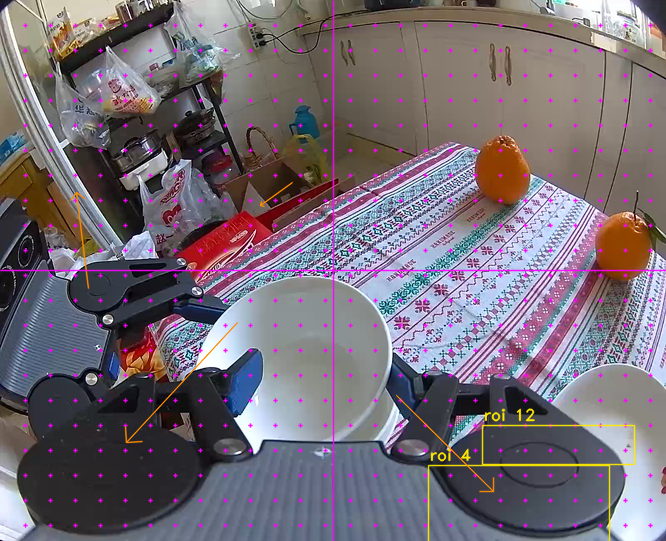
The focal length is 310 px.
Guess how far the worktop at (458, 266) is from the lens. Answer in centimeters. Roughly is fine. approximately 32 centimeters
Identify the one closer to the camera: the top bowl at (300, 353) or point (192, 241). the top bowl at (300, 353)
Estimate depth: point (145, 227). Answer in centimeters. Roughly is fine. approximately 119 centimeters
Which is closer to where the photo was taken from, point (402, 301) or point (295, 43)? point (402, 301)
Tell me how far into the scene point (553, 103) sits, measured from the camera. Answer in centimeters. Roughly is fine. approximately 63 centimeters
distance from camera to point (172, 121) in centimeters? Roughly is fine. approximately 133 centimeters
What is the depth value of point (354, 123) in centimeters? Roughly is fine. approximately 160 centimeters
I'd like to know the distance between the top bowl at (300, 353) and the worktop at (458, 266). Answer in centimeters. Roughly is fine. approximately 22 centimeters
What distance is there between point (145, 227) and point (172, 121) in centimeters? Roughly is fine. approximately 62 centimeters
